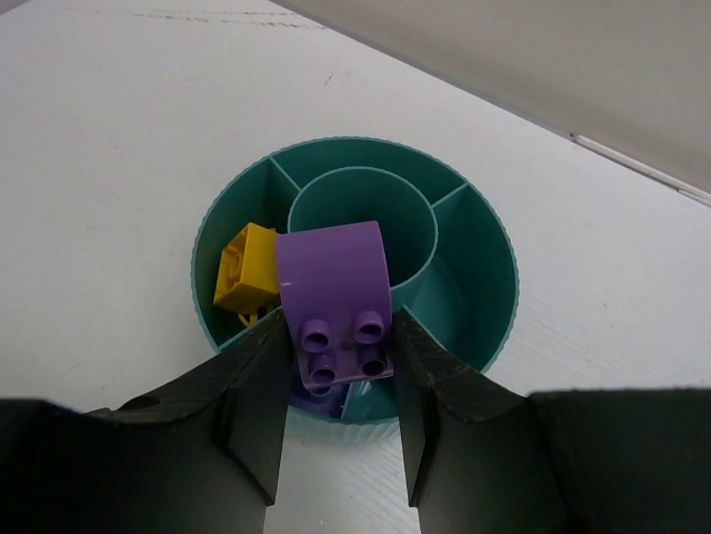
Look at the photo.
Suppose I mirror this picture across its vertical axis. Would the yellow brick at (247, 273) then appear on the left or right?
right
Would turning the camera to the left make the dish at (489, 234) drift toward the edge of the frame?
yes
Which statement about distance from the camera is true: the yellow brick at (247, 273) is nearer or the purple brick at (333, 284) is nearer?
the purple brick is nearer
After flipping this image so top swaps with bottom, is the dish at (489, 234) on the left or right?
right
